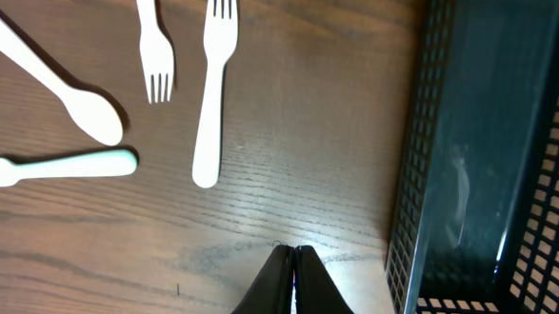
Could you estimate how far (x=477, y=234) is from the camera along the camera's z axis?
0.266 meters

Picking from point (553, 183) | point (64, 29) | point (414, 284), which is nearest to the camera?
point (414, 284)

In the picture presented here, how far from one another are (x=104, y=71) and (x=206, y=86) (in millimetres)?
86

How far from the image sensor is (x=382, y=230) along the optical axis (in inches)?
10.83

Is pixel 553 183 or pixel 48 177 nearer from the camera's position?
pixel 553 183

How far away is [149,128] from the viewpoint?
26.5cm

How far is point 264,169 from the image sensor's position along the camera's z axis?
0.879ft

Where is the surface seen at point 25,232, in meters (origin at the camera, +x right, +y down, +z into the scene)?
(-0.238, 0.071, 0.296)

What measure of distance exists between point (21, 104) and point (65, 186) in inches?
3.05

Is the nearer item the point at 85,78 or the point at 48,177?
the point at 85,78

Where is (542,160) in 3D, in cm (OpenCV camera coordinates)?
(20.8, 0.3, 23.5)

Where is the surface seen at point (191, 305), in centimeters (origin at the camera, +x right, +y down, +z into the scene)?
(-8.5, 14.6, 30.6)

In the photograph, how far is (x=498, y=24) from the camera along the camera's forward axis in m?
0.226

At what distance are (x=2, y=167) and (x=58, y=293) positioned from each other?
0.432ft

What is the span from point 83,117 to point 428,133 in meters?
0.265

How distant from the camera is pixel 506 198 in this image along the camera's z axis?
0.256m

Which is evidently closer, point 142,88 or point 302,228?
point 142,88

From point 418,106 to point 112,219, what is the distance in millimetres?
279

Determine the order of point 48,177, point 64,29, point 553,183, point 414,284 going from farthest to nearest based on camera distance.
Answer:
point 48,177
point 64,29
point 553,183
point 414,284

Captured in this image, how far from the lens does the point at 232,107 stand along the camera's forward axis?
0.257 metres

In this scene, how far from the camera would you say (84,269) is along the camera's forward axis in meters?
0.302

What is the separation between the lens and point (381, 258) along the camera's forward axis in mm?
282

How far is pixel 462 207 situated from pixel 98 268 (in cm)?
33.9
